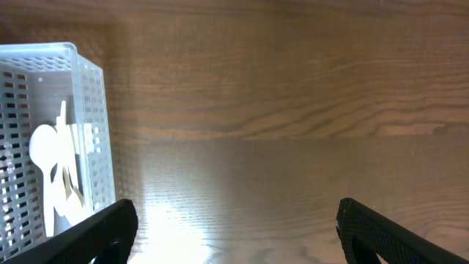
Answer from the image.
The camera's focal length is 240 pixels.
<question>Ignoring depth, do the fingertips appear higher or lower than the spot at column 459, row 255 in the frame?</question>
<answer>higher</answer>
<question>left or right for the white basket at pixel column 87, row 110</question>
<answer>left</answer>
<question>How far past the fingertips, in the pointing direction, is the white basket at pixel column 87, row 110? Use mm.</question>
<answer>201</answer>
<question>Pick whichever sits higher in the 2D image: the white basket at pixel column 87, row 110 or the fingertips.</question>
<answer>the white basket at pixel column 87, row 110</answer>
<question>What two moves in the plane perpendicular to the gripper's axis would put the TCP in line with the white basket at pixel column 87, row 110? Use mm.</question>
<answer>179 left, 26 down</answer>
